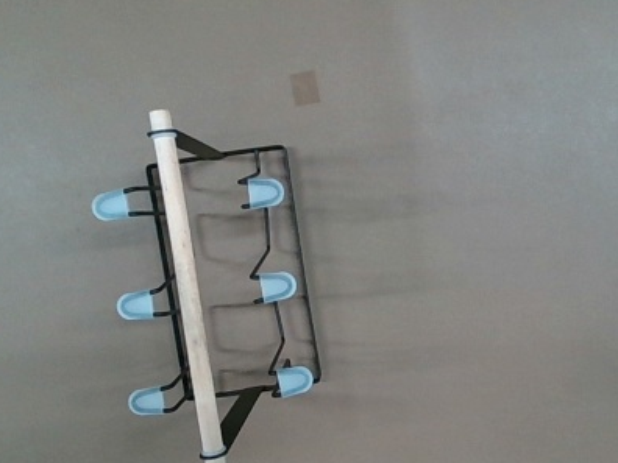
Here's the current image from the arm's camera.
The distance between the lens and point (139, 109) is 0.583 metres.
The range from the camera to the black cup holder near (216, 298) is 0.584 metres.
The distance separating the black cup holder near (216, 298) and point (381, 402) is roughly 0.189 metres.
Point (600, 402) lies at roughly 0.560 metres from the camera.
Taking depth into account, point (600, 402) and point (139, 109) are 0.522 metres apart.
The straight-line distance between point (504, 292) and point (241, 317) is 0.254 metres.
